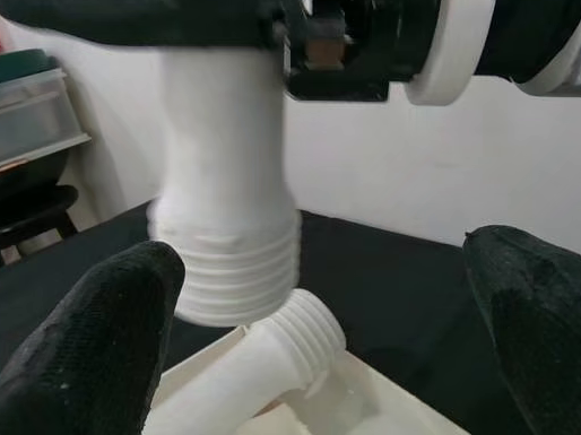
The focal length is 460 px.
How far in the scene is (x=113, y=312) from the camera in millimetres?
72

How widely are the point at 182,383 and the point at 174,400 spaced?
0.050ft

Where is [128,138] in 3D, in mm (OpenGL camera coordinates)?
(-312, 153, -890)

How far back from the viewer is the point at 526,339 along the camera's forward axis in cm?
7.5

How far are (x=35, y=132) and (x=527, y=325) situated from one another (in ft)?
3.515

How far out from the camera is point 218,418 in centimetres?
26.7

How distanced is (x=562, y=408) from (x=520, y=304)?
1.6 centimetres

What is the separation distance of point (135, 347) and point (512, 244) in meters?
0.068

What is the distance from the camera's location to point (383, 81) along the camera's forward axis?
10.5 cm

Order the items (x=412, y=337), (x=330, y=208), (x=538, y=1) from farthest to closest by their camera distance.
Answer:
(x=330, y=208) > (x=412, y=337) > (x=538, y=1)

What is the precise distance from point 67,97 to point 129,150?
0.209 metres

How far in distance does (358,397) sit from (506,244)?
23.8 centimetres

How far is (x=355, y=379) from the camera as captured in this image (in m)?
0.299

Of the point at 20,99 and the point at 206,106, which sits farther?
the point at 20,99

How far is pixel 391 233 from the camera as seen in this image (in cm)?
52.6

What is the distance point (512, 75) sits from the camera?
11.4 cm

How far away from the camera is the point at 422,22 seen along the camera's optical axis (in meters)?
0.093

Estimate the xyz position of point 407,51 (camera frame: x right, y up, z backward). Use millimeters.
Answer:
(25, 36, -98)

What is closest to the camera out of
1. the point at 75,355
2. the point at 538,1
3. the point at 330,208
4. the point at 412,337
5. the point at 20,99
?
the point at 75,355

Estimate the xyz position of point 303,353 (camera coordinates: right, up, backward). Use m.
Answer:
(0.008, -0.080, -0.277)

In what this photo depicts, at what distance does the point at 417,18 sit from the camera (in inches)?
3.64

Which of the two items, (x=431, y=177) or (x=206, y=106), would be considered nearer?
(x=206, y=106)

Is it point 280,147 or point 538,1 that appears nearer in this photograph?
point 538,1
